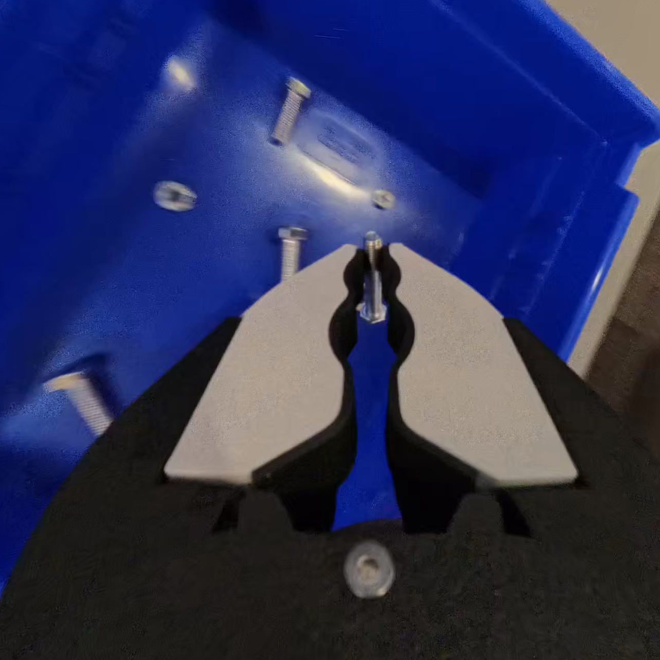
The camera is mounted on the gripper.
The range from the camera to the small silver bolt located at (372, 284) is 5 inches.
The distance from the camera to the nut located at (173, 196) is 8 inches.
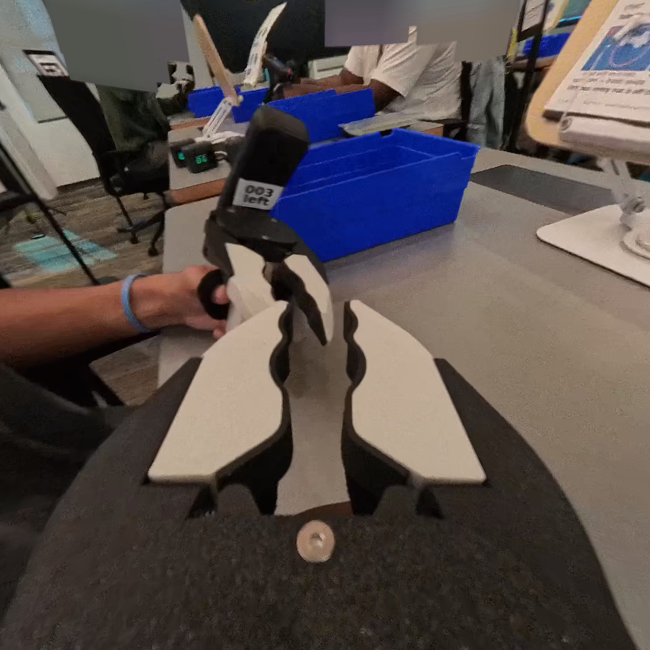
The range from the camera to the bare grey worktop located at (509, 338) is 11 inches.
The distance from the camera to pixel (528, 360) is 11 inches.
